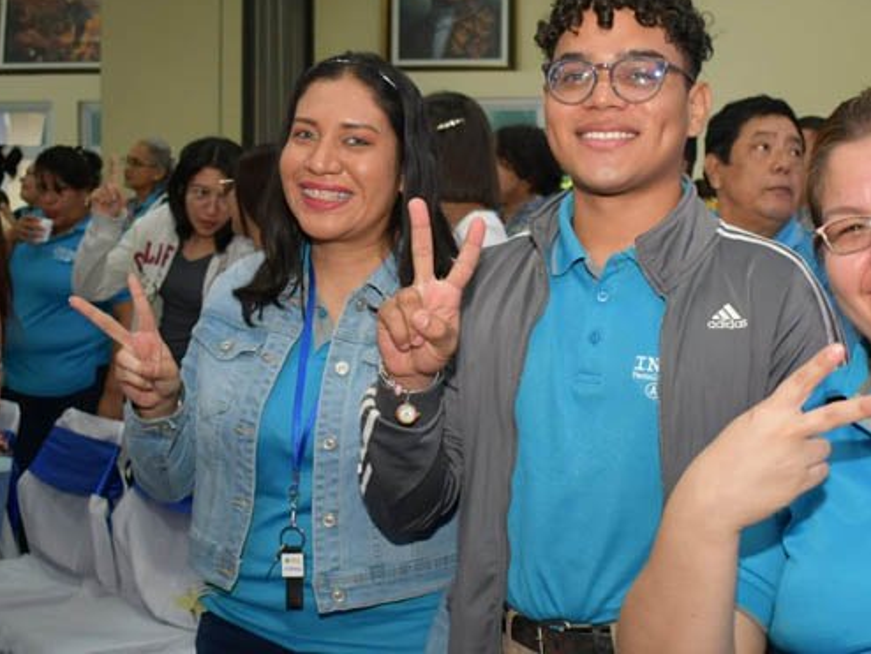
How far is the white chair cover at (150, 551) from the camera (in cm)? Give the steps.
Edge pixels: (136, 489), (155, 619)
Real span ~ 33.2 cm
Apparent span = sqrt((155 - 136)**2 + (619 - 489)**2) = 131 px
Focal length ~ 1230 px
Depth = focal length * real span / apparent span = 1230 * 33.2 / 131 = 311.7 cm
